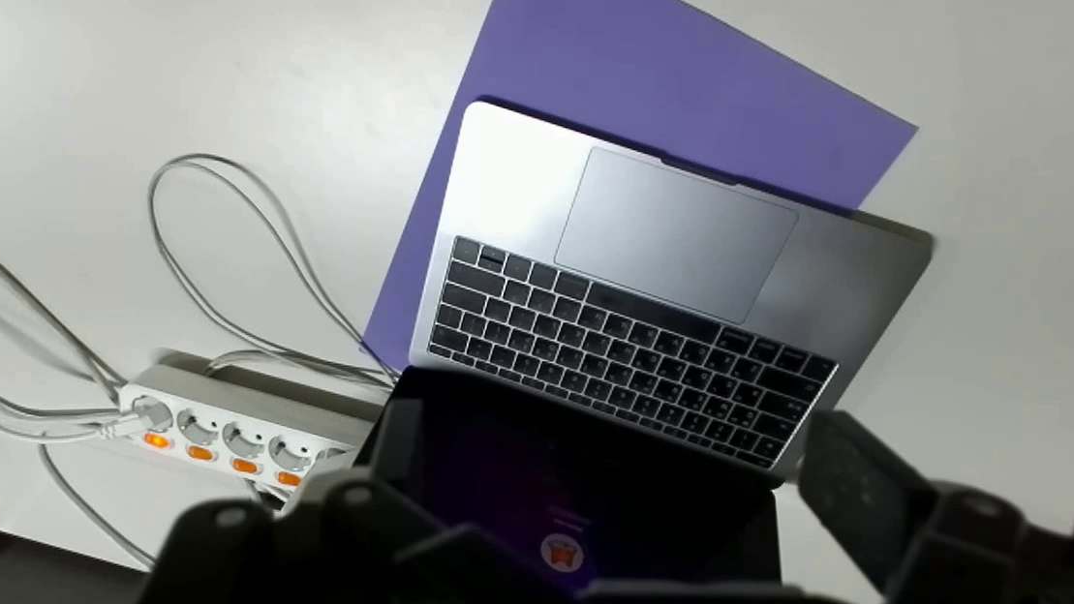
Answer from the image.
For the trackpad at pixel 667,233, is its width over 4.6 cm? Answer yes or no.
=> Yes
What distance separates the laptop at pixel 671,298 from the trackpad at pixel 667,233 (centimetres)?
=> 4.7 cm
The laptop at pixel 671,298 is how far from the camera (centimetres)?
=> 48.9 cm
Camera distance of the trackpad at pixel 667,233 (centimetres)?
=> 46.9 cm
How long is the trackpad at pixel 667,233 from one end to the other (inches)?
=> 5.3 in
